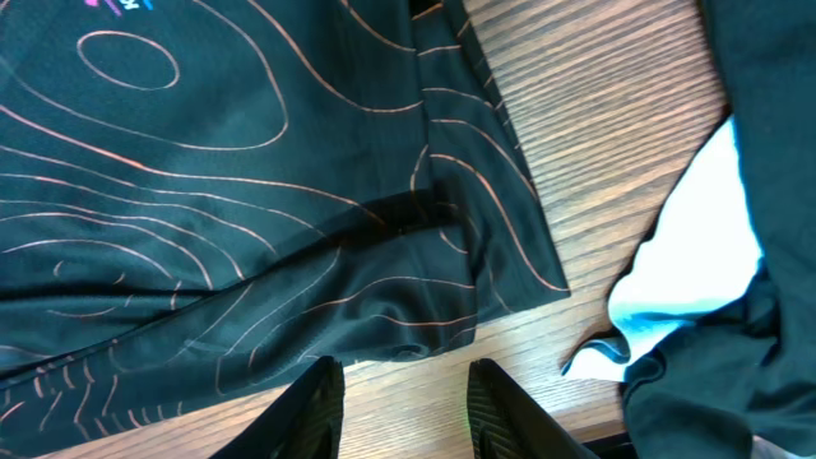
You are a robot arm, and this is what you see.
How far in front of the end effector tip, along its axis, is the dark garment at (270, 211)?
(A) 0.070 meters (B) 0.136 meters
A
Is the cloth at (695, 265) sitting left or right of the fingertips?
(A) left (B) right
B
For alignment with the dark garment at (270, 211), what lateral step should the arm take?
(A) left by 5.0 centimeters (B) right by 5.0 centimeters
A
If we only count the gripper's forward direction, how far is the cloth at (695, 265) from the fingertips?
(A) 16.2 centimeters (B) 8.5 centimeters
B
